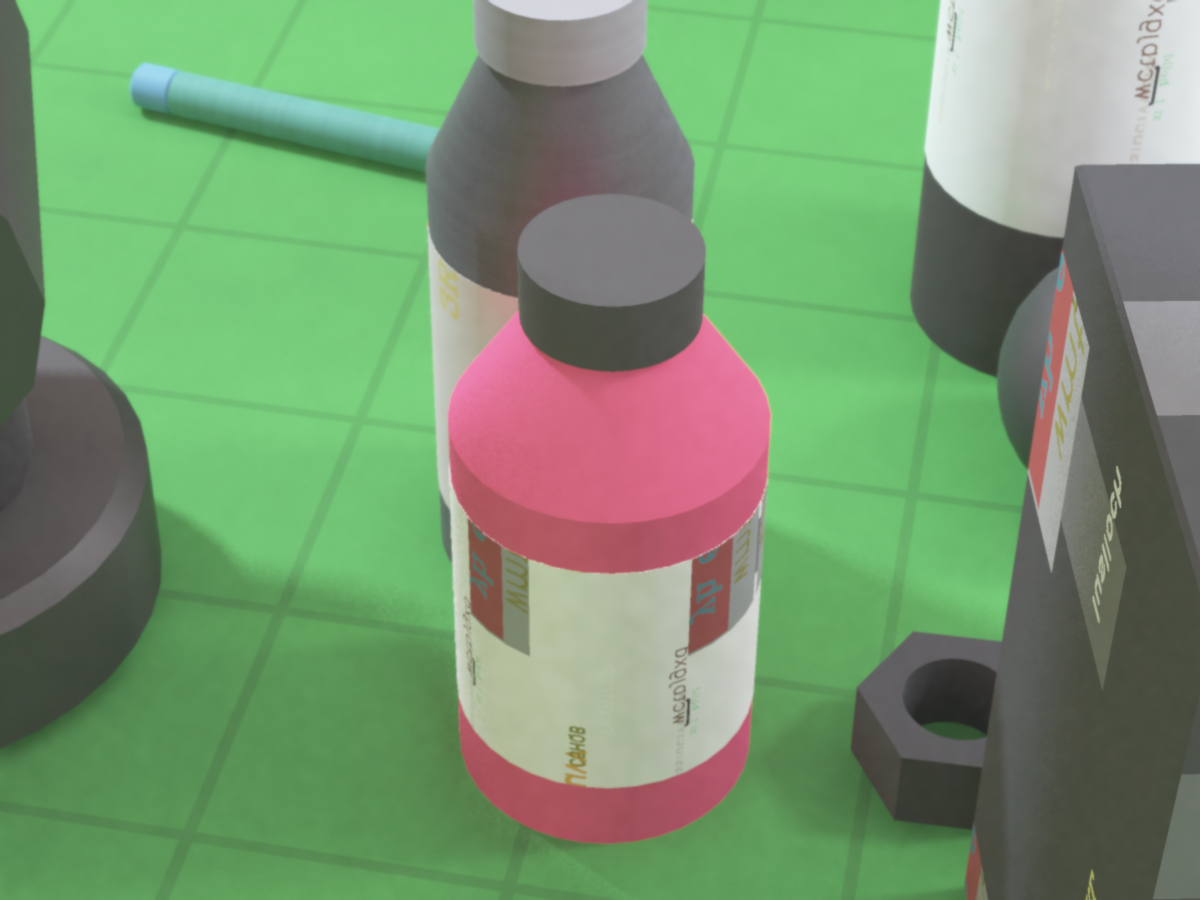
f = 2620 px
What's the range from the camera to the surface at (870, 686)? Don't use digits.
Forty-eight centimetres
So how far away from us is the bottle at (607, 533) in this picture? Don't use digits.
Forty-two centimetres
Depth to the nut at (914, 700), please. Don't use digits.
Forty-eight centimetres
Work out how far the pen at (282, 116) is from the camera's viewpoint. Don't use digits.
Sixty-three centimetres
